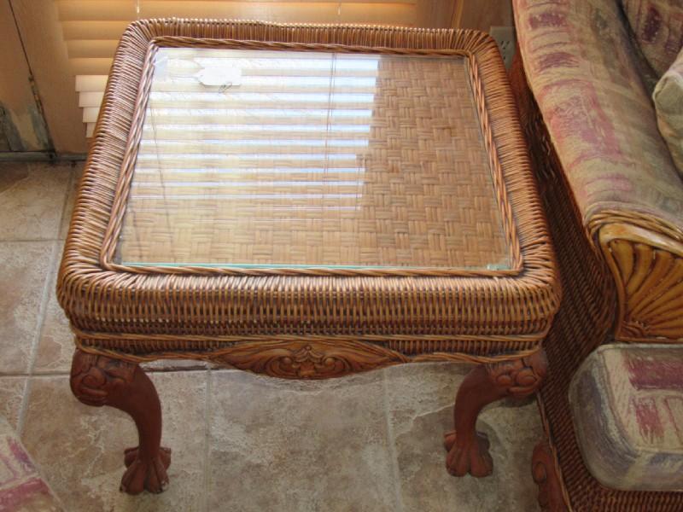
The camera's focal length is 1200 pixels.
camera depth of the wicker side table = 5.1 ft
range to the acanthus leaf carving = 5.0 ft
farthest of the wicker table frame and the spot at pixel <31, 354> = the spot at pixel <31, 354>
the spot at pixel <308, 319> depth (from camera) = 4.8 ft
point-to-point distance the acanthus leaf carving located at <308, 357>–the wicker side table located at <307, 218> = 0.6 ft
